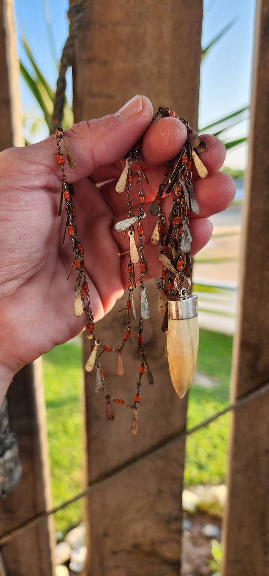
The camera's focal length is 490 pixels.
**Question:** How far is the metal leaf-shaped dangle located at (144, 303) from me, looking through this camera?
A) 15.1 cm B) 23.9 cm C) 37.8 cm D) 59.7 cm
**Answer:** B)

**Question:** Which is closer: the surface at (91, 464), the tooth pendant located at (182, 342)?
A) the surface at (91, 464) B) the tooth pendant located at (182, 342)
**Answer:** B)

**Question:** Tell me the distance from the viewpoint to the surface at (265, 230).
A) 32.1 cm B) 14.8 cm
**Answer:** A)

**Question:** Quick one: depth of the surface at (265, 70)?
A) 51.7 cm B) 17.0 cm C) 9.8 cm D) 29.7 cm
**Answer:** D)

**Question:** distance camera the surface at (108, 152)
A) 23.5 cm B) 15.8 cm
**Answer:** A)

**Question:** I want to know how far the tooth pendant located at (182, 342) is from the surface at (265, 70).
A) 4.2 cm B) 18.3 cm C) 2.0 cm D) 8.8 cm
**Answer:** B)

